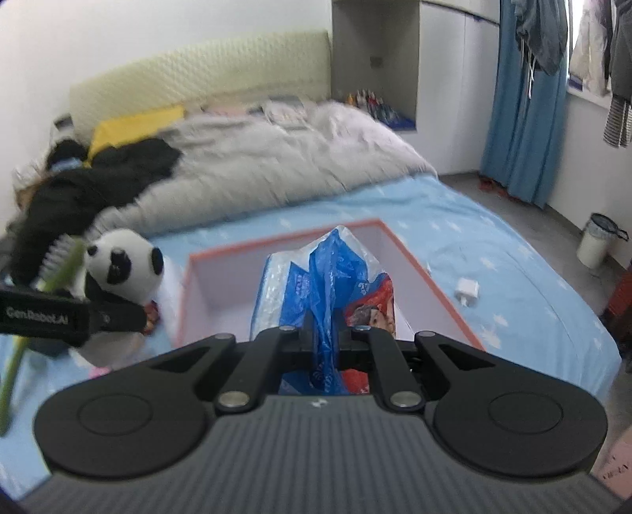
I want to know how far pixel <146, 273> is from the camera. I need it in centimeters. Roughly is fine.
17 centimeters
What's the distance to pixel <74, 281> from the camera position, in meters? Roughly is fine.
0.38 meters
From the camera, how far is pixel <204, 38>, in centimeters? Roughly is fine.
144 centimeters
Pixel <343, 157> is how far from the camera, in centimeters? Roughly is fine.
85 centimeters
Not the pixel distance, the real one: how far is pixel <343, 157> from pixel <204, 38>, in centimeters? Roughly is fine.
148 centimeters
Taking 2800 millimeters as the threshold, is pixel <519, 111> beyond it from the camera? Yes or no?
no
